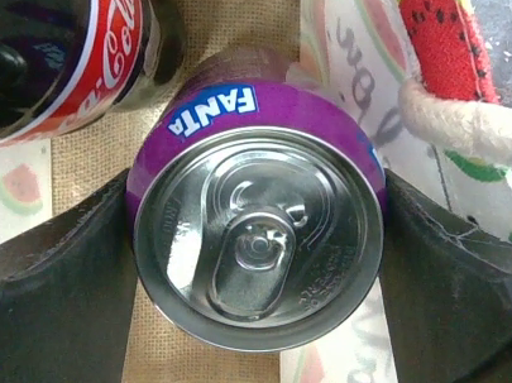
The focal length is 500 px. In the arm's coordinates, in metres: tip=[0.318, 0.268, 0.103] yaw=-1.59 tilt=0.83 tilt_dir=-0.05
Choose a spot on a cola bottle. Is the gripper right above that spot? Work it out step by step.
Cola bottle: at (14, 25)
Spot straight below the gripper: (259, 184)
Error right in the image ≈ -0.044 m
Error up in the image ≈ 0.039 m
Image right, in the arm's axes = (cos(yaw), sin(yaw)) = (cos(-1.59), sin(-1.59)) = (-0.019, -1.000)
Image up, in the arm's axes = (-sin(yaw), cos(yaw)) = (1.000, -0.019)
Move = error right × image right + error up × image up = -0.044 × (-0.019, -1.000) + 0.039 × (1.000, -0.019) = (0.040, 0.043) m
New position = tip + move = (0.318, 0.268) + (0.040, 0.043) = (0.358, 0.311) m
Distance to move = √(0.040² + 0.043²) = 0.059 m
Lined up (within 0.02 m)? 0.059 ≥ 0.02, so no
